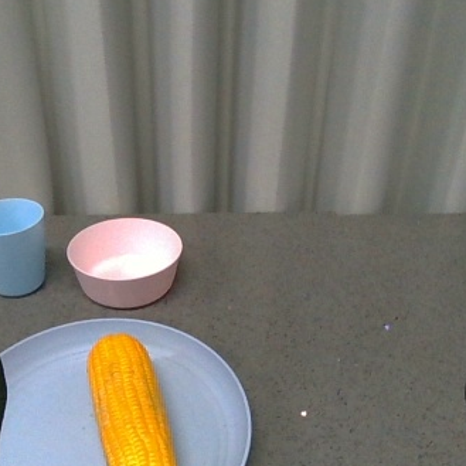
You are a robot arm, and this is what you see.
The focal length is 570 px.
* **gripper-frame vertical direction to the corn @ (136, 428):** down
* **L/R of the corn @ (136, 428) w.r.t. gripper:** left
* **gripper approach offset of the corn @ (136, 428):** 7.4 inches
